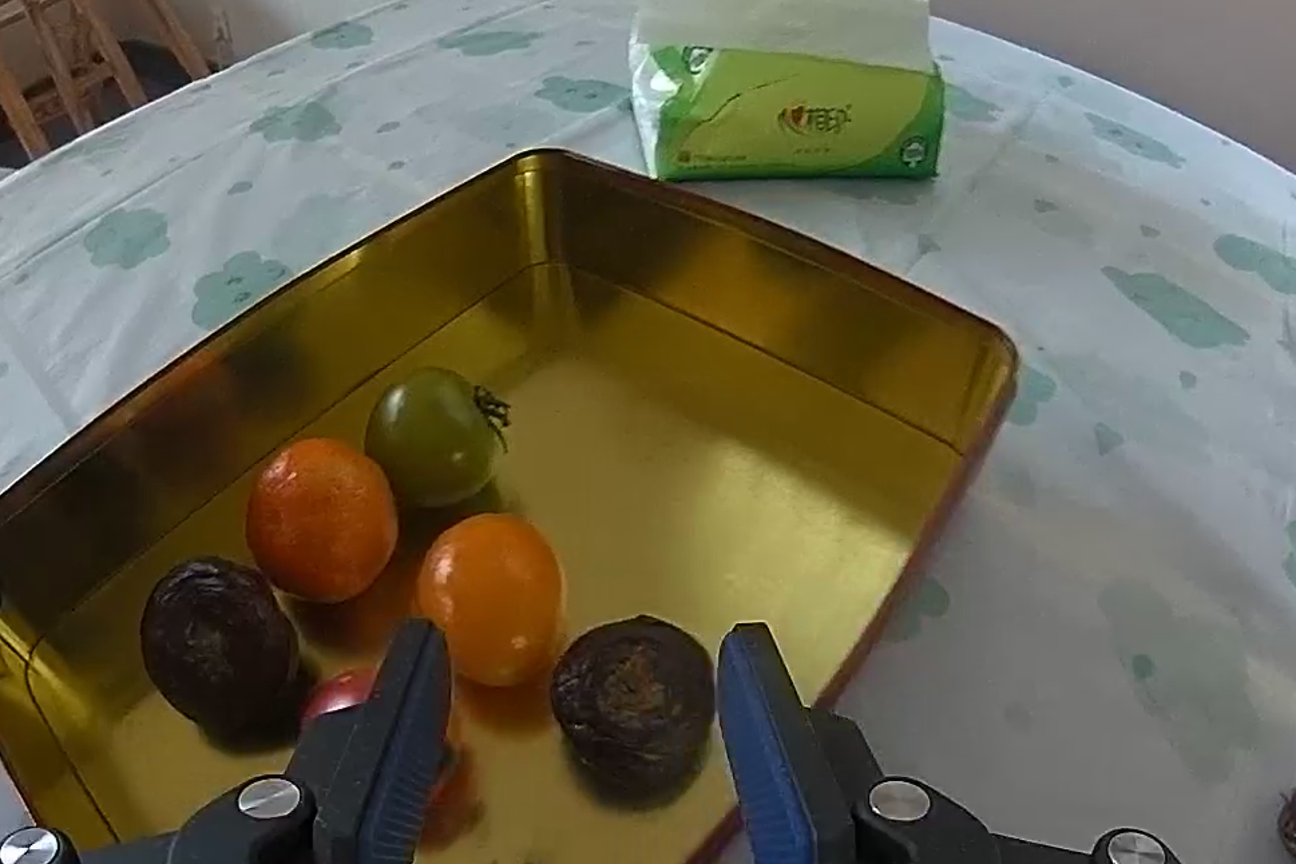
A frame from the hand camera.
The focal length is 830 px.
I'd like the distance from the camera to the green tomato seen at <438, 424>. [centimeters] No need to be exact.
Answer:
21 cm
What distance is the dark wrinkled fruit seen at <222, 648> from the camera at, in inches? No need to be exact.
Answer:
7 in
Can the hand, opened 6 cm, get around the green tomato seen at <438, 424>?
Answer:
yes
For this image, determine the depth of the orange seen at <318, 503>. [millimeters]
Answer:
188 mm
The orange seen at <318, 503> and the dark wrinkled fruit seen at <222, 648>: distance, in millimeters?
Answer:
42 mm
